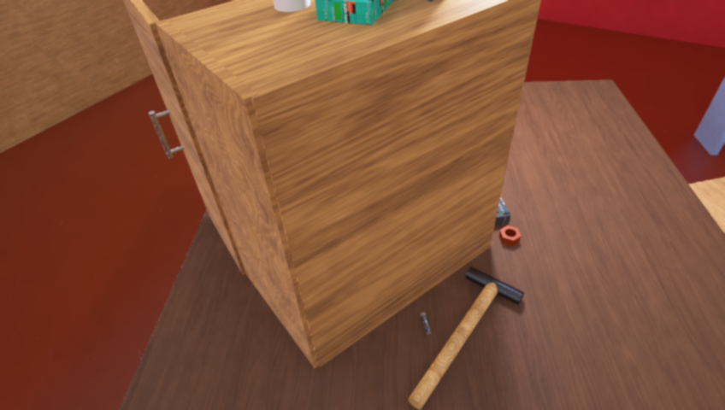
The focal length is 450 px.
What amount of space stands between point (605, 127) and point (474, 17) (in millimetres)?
889

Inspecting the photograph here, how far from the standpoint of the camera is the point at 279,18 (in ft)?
1.891

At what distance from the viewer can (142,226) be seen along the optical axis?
7.075ft

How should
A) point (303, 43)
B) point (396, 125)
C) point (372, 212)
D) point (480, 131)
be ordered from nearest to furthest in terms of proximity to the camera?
point (303, 43)
point (396, 125)
point (372, 212)
point (480, 131)

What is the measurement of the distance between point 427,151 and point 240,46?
0.285 m

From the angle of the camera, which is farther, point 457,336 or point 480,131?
point 457,336

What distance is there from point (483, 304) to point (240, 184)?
498 millimetres

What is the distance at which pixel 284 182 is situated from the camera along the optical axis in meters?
0.510

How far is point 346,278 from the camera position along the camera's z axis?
69.2cm

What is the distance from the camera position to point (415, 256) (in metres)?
0.788

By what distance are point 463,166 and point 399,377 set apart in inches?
14.56

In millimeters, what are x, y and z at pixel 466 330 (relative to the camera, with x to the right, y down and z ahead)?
(184, 221, 799)

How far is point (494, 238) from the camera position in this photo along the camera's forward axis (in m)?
0.985

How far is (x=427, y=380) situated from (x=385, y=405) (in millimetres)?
80

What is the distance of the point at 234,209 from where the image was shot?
0.725 meters

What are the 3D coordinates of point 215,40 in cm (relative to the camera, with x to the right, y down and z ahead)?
(-17.5, -19.5, 53.6)

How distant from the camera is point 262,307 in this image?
34.88 inches

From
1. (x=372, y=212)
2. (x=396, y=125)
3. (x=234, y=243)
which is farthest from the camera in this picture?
(x=234, y=243)

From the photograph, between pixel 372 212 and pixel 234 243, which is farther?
pixel 234 243

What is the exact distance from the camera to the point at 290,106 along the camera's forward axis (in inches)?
18.13

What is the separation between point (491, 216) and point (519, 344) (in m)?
0.244

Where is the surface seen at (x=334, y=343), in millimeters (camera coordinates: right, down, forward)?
(-48, 239, 778)
